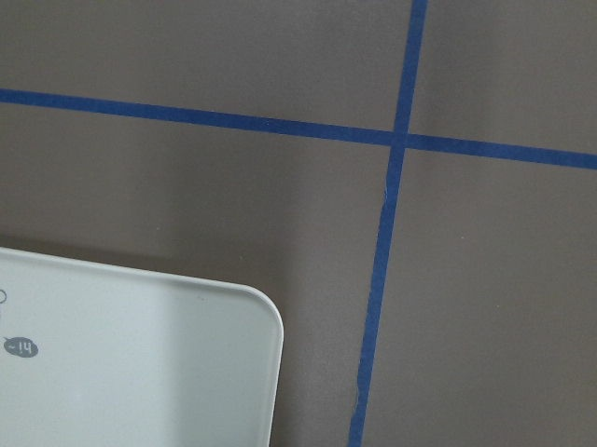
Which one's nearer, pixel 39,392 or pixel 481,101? Pixel 481,101
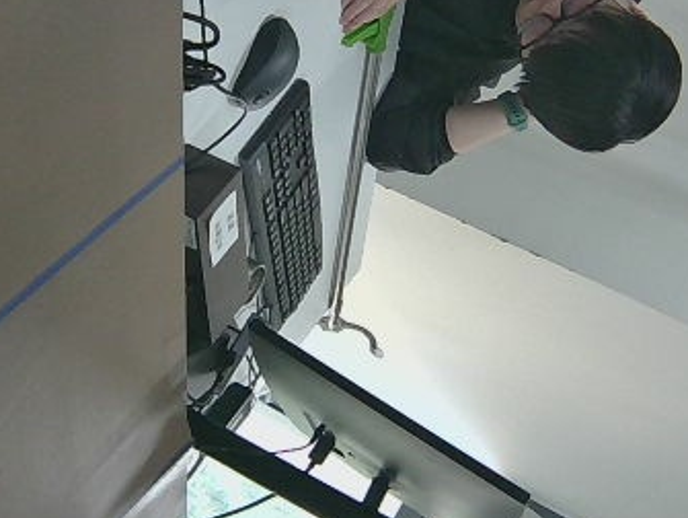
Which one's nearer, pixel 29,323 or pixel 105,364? Pixel 29,323
